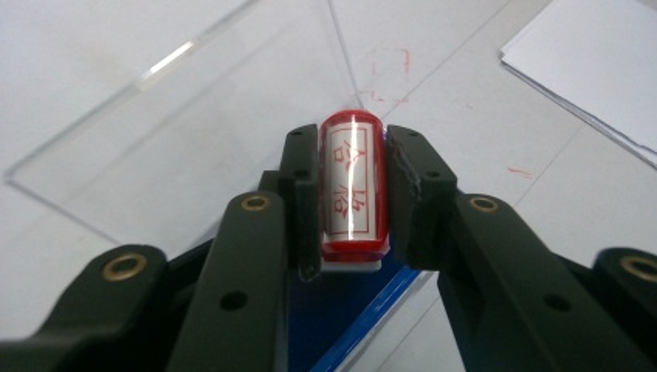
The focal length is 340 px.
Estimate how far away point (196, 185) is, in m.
0.201
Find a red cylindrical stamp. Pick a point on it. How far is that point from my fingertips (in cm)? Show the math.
Where the fingertips would meet: at (343, 171), depth ≈ 10.8 cm
Red cylindrical stamp: at (352, 151), depth ≈ 10.7 cm
Ahead = object depth - fingertip depth = 10.7 - 10.8 = -0.1 cm
Right of the fingertips ≈ 0.3 cm
Down from the fingertips ≈ -0.7 cm
Straight-line distance = √(ahead² + right² + down²) = √((-0.1)² + 0.3² + (-0.7)²) = 0.8 cm
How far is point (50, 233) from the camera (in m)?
0.193
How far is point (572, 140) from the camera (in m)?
0.203
